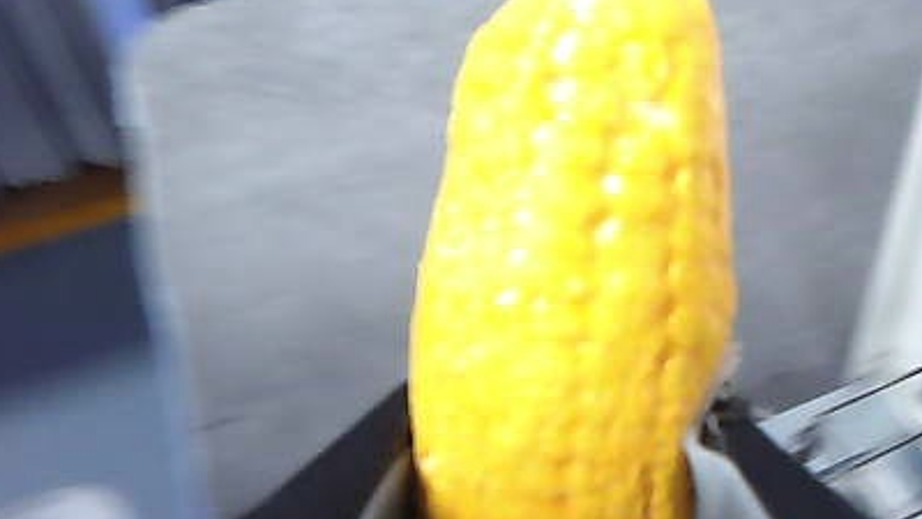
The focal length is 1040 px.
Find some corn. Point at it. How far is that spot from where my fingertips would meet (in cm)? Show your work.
Where the fingertips would meet: pixel (556, 409), depth ≈ 13.4 cm
Corn: pixel (572, 321), depth ≈ 10.2 cm
Forward = object depth - fingertip depth = 10.2 - 13.4 = -3.2 cm
Right of the fingertips ≈ 0.2 cm
Down from the fingertips ≈ -1.5 cm
Straight-line distance = sqrt(forward^2 + right^2 + down^2) = sqrt((-3.2)^2 + 0.2^2 + (-1.5)^2) = 3.5 cm
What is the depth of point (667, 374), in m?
0.105
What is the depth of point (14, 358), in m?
1.657
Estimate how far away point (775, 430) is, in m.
0.444
